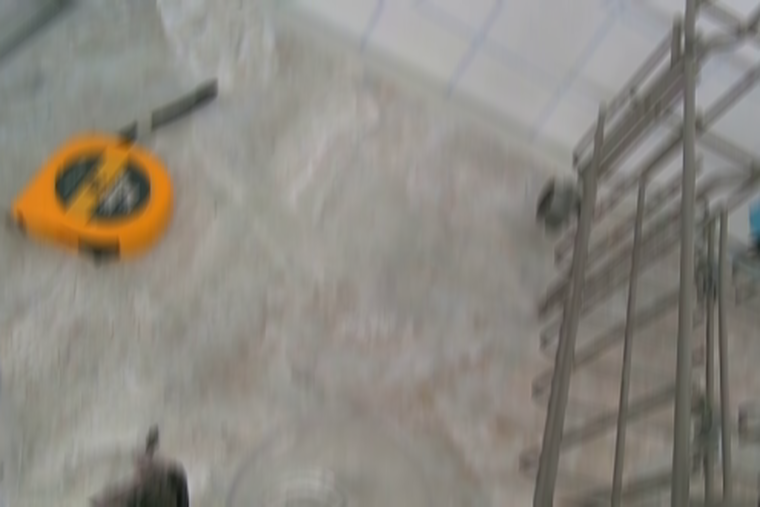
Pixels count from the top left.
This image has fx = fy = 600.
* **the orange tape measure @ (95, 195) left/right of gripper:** left
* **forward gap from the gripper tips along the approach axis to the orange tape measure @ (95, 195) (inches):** 8.1
